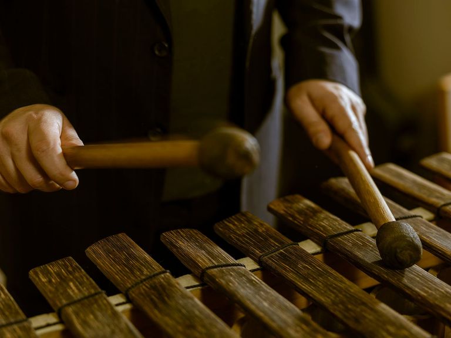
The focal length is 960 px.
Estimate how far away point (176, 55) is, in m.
1.389
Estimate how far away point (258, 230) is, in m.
1.221
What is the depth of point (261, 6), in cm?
147.2
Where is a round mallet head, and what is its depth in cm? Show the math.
Pixel: (229, 152)
Endpoints: (199, 152), (259, 152)
Size in the image = 259 − 199 = 60 px
True size ≈ 6.1 cm
Depth = focal length × true size / size in the image = 960 × 6.1 / 60 = 97.6 cm
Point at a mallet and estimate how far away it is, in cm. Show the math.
Pixel: (175, 153)
Endpoints: (64, 156), (258, 151)
Size in the image = √((258 − 64)² + (156 − 151)²) = 194 px
True size ≈ 19.8 cm
Depth = focal length × true size / size in the image = 960 × 19.8 / 194 = 98.0 cm
